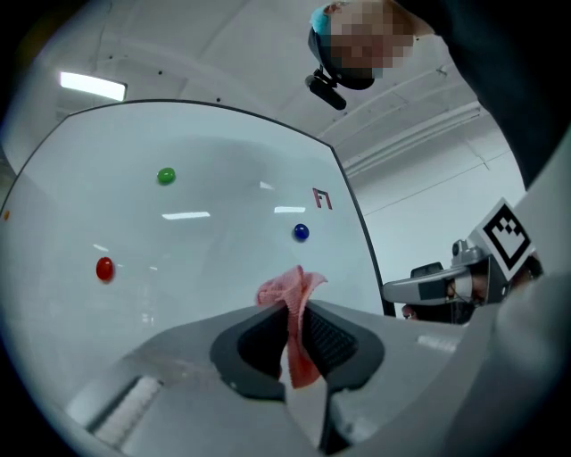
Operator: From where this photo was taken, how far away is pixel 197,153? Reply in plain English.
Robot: Pixel 197,153 sits about 8.6in away.
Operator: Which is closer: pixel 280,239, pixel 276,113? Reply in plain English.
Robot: Looks like pixel 280,239.
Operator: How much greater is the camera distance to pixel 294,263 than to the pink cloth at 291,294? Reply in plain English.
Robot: Pixel 294,263 is farther by 4.9in.
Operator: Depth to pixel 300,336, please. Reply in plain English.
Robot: Depth: 3.6in.
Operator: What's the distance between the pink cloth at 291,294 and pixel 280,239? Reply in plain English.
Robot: Straight line: 5.4in.
